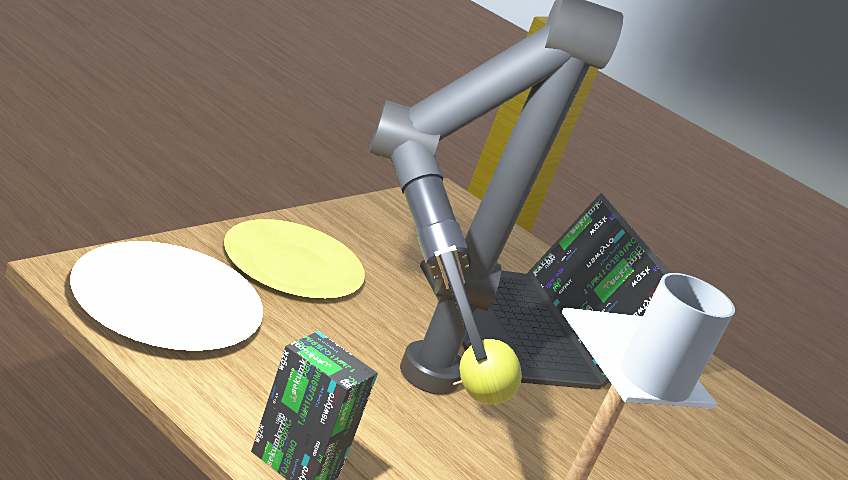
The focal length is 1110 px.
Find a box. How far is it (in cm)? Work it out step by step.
Position in the image: (313, 409)
Edge pixels: (270, 393), (357, 425)
Apparent span = sqrt((357 - 270)^2 + (425 - 393)^2) = 93 px
Actual span: about 10.8 cm
Distance from the camera = focal length * actual span / apparent span = 1110 * 10.8 / 93 = 128.9 cm
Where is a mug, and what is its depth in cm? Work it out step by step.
Position in the image: (676, 337)
Edge pixels: (649, 393), (704, 282)
Apparent span = sqrt((704 - 649)^2 + (393 - 282)^2) = 124 px
Actual span: about 12.9 cm
Distance from the camera = focal length * actual span / apparent span = 1110 * 12.9 / 124 = 115.5 cm
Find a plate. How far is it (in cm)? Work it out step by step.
Position in the image: (166, 295)
Edge pixels: (71, 272), (261, 319)
Apparent span = sqrt((261 - 71)^2 + (319 - 272)^2) = 196 px
Actual span: about 26.3 cm
Distance from the camera = focal length * actual span / apparent span = 1110 * 26.3 / 196 = 148.9 cm
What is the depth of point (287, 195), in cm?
355.3
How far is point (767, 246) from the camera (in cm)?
458.2
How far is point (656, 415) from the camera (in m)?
1.716
